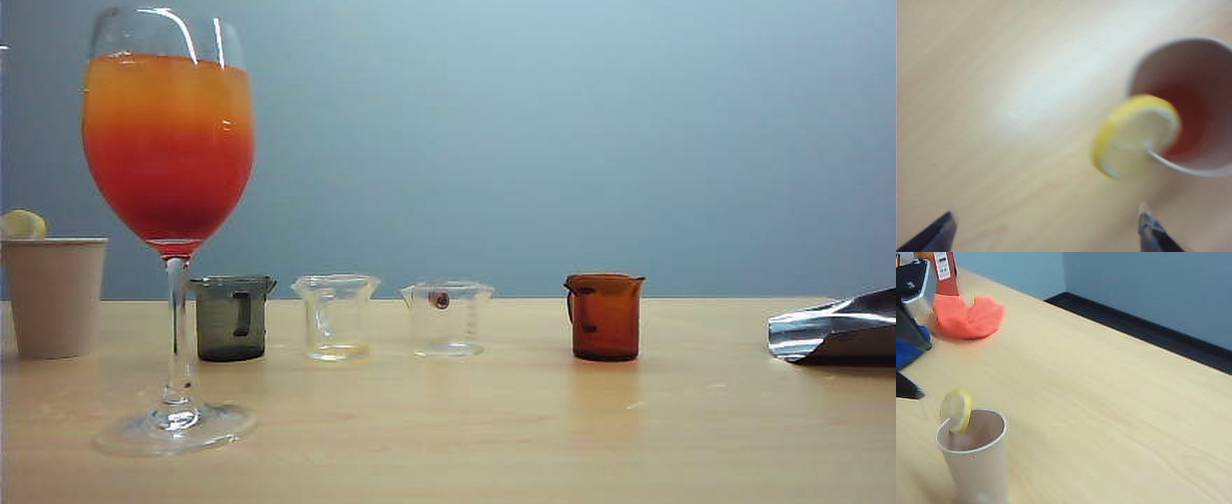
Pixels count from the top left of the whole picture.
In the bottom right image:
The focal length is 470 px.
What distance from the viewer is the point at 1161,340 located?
245.0 cm

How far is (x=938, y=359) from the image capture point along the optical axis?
0.845 m

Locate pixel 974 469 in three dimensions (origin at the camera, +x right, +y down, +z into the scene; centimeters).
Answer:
(-9.2, 9.4, 49.9)

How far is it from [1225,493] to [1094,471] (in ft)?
0.475

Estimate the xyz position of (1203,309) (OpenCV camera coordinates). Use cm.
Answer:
(63.4, -31.1, 218.1)

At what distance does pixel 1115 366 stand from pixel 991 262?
1854mm

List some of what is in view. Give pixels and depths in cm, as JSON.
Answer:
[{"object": "slice", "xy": [957, 410], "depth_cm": 53.1}, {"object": "cup", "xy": [974, 460], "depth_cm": 49.1}]

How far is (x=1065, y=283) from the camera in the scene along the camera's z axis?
2915mm

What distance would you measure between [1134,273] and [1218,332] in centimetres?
52.4

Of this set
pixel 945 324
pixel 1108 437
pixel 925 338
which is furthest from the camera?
pixel 945 324

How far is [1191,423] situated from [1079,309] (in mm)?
2279

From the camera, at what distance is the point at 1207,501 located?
0.532 meters

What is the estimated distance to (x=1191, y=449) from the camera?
60.2 centimetres

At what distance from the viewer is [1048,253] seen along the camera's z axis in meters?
2.700

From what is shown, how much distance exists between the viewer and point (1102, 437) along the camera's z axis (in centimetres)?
63.1

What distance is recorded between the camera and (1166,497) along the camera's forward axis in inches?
21.29

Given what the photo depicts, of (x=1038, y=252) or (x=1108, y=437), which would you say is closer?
(x=1108, y=437)

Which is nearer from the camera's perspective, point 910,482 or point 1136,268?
point 910,482
